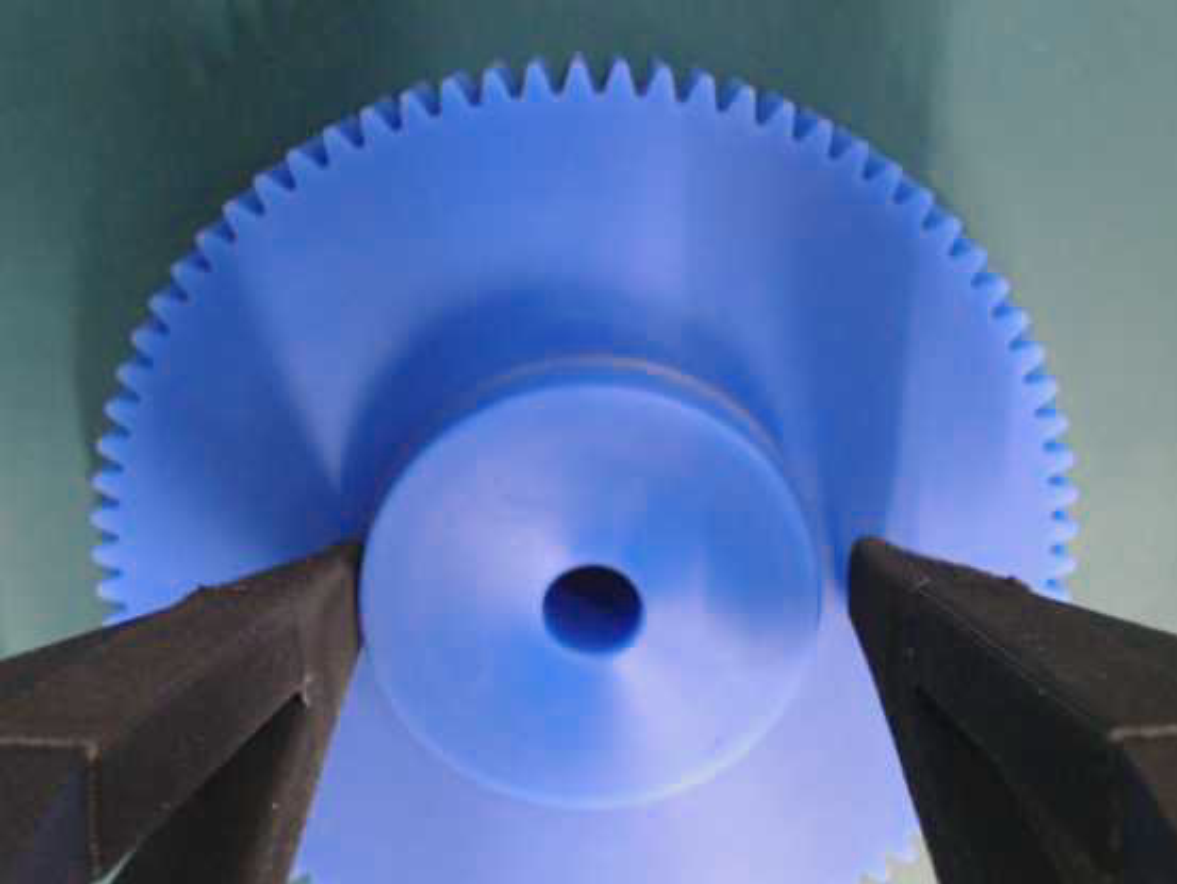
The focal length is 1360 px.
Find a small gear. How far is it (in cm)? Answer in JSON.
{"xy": [618, 346], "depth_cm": 16.9}
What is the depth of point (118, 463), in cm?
17.4
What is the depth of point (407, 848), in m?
0.193
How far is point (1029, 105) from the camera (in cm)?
17.1
